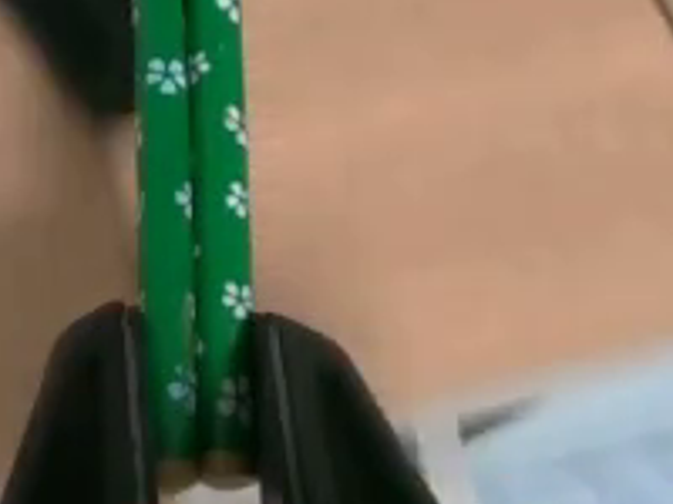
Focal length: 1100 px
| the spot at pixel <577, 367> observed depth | 19.8 cm |
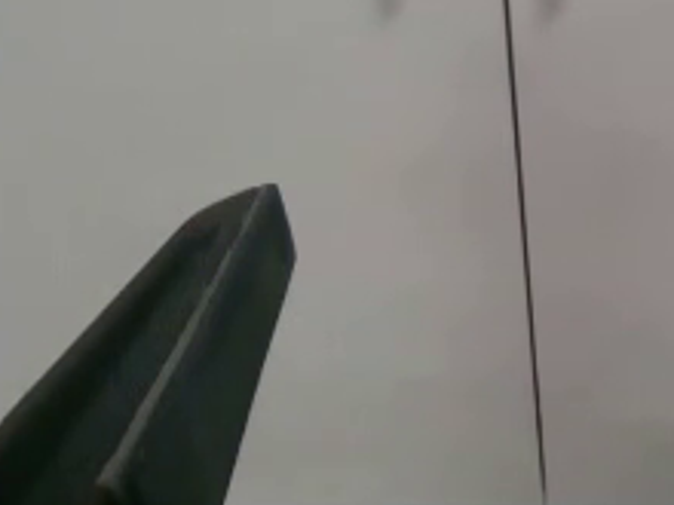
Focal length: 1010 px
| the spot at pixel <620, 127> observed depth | 53.7 cm |
